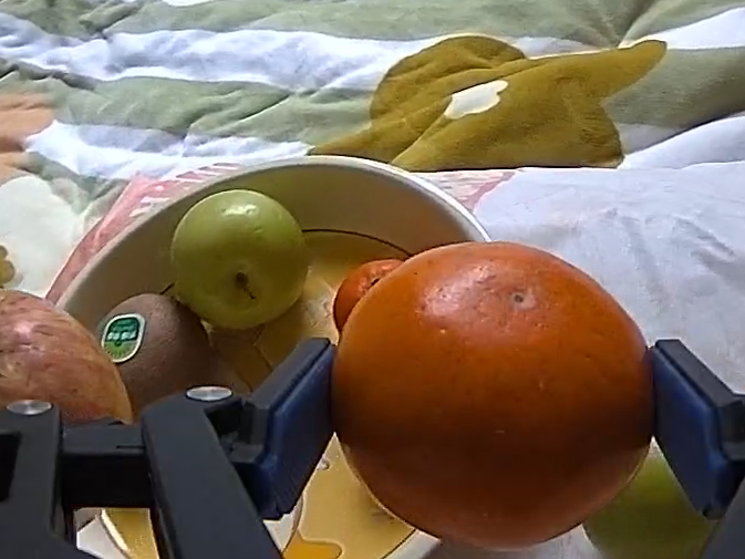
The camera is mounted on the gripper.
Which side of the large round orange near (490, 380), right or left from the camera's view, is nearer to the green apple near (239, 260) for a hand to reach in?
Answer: left
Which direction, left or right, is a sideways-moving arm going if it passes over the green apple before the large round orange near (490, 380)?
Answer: right
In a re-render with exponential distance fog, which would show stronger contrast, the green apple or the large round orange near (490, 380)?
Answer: the large round orange
